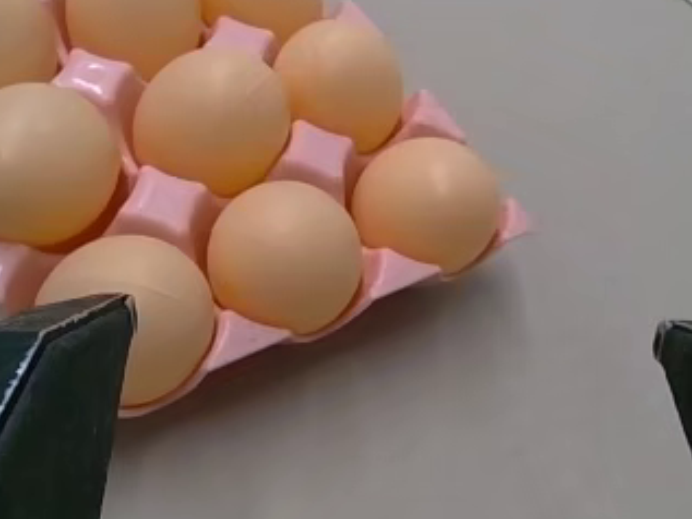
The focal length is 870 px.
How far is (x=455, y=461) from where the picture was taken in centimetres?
21.9

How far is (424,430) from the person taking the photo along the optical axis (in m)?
0.224

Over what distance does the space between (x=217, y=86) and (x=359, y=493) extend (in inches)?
4.35

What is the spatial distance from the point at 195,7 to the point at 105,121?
2.35 inches

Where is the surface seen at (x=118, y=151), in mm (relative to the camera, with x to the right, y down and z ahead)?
(-59, -28, 224)

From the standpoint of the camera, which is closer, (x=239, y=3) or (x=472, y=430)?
(x=472, y=430)

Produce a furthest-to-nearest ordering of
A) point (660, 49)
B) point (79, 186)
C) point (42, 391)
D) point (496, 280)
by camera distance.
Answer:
1. point (660, 49)
2. point (496, 280)
3. point (79, 186)
4. point (42, 391)

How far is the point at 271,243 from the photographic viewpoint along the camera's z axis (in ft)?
0.672

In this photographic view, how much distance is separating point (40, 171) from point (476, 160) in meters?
0.112

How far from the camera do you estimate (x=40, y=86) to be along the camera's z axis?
21.6 cm

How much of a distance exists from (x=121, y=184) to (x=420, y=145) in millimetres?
81

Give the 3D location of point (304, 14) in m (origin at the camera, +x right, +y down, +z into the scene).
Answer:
(-0.013, -0.078, 0.275)

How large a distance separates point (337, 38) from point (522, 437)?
0.404ft

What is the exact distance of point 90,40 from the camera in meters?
0.250

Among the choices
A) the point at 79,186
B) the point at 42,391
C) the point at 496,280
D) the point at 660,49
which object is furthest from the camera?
the point at 660,49

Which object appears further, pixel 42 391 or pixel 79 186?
pixel 79 186

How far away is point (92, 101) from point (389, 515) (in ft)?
0.440

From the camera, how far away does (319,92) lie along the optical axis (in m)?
0.244

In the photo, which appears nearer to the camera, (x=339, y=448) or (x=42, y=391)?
(x=42, y=391)

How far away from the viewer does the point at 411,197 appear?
227 mm

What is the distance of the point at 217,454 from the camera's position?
0.212 metres

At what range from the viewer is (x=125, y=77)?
240mm

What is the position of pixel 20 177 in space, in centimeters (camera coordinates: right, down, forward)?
(-7.6, -1.9, 20.1)
